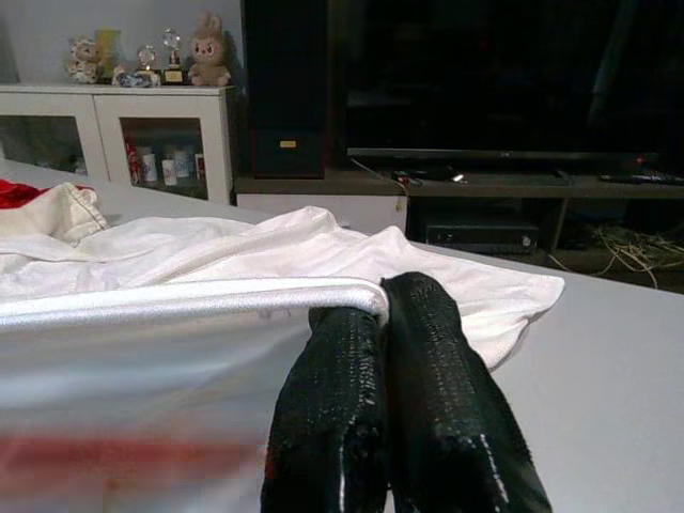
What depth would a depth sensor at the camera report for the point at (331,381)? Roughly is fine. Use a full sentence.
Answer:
The z-distance from the camera to the point at (331,381) is 62 millimeters.
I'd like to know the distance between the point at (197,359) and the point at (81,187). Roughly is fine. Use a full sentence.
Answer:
The point at (197,359) and the point at (81,187) sit about 730 millimeters from each other.
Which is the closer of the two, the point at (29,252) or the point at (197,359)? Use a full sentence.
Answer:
In the depth comparison of the point at (29,252) and the point at (197,359), the closer one is the point at (197,359).
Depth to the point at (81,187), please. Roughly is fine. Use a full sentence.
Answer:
The point at (81,187) lies at roughly 708 millimeters from the camera.
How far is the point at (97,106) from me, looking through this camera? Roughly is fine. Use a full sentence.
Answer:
Relative to the camera, the point at (97,106) sits at a depth of 1212 millimeters.
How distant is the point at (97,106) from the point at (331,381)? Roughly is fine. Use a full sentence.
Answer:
The vector from the point at (331,381) to the point at (97,106) has a length of 1404 millimeters.
